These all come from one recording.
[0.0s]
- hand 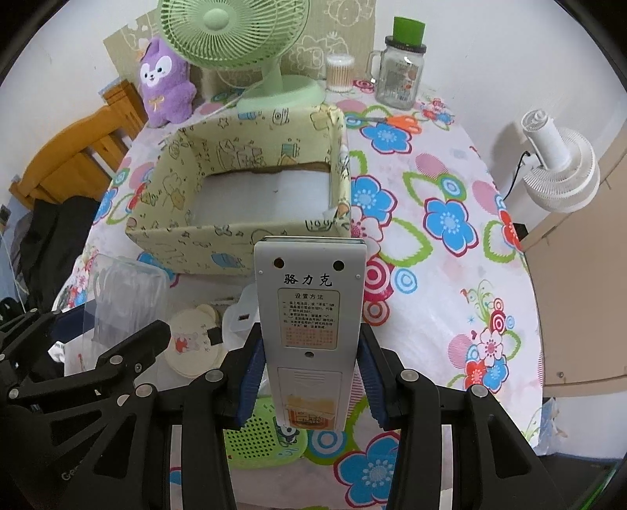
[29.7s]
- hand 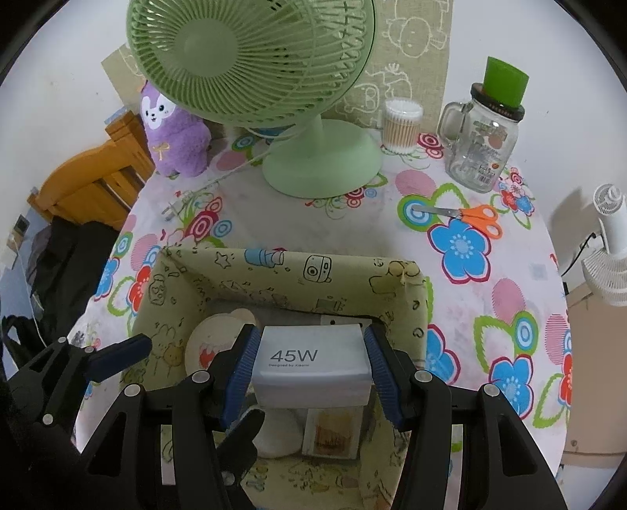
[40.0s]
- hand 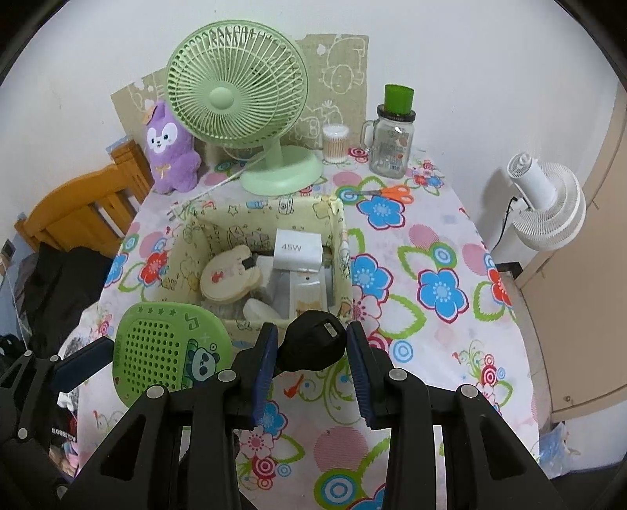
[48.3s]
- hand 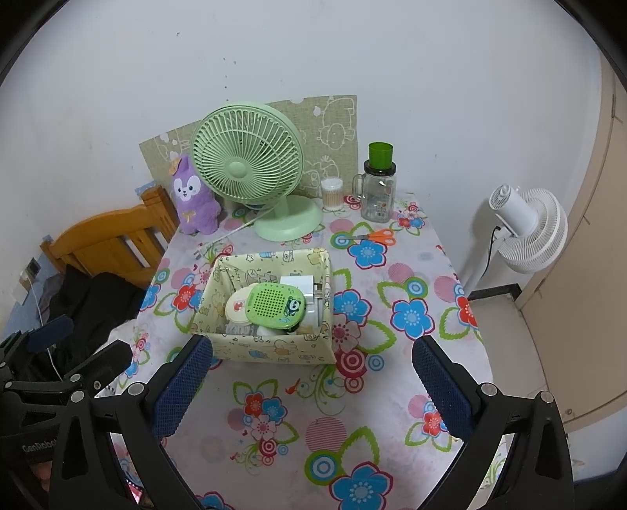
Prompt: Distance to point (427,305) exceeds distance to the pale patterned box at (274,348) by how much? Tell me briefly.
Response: That's about 98 millimetres.

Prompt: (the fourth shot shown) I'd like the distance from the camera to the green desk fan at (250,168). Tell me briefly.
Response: It's roughly 375 millimetres from the lens.

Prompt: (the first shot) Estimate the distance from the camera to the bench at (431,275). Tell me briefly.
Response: 242 millimetres, roughly.

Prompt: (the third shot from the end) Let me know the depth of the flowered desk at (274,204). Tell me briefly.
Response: Around 301 millimetres.

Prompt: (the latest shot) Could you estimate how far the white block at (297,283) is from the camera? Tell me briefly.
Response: Roughly 393 millimetres.

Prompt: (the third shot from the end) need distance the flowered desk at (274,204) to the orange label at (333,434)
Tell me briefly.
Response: Roughly 264 millimetres.

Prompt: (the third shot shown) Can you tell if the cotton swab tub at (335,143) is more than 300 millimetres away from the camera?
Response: yes

